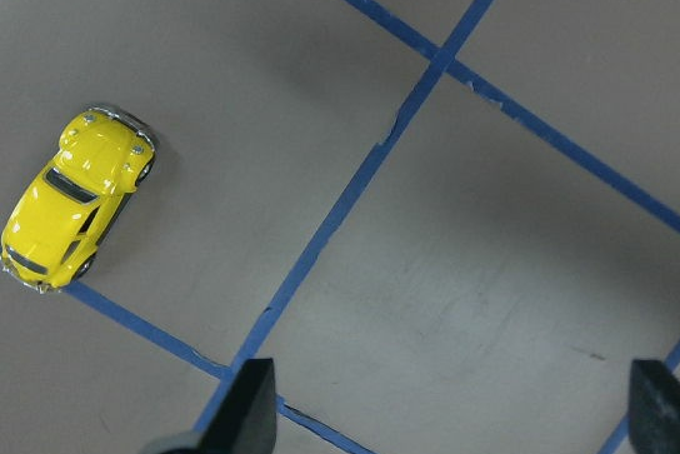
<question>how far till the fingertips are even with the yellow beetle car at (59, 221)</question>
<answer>14.4 cm</answer>
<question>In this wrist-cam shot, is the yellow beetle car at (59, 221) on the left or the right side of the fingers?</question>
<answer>left</answer>
